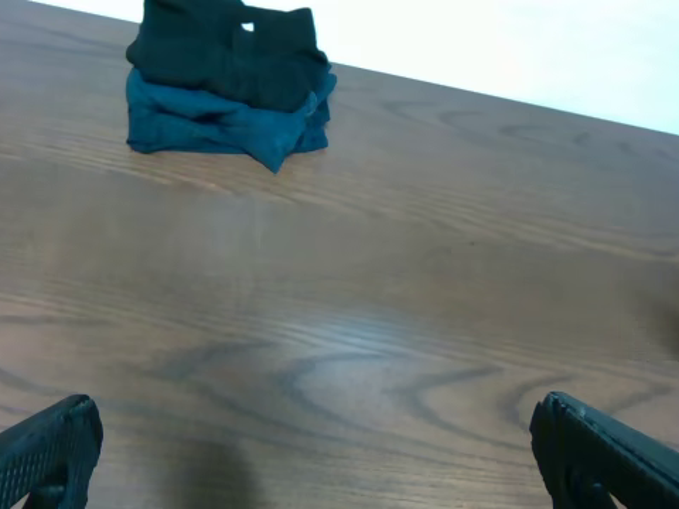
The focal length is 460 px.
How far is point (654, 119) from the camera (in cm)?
81.3
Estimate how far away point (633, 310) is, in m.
0.536
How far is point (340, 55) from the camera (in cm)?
74.4
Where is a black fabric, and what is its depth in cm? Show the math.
Position in the image: (194, 51)
Endpoints: (136, 40), (327, 64)
Span in pixels = sqrt((327 - 136)^2 + (64 - 40)^2) = 193 px
Real span: about 22.3 cm
Depth = focal length * real span / span in pixels = 460 * 22.3 / 193 = 53.2 cm
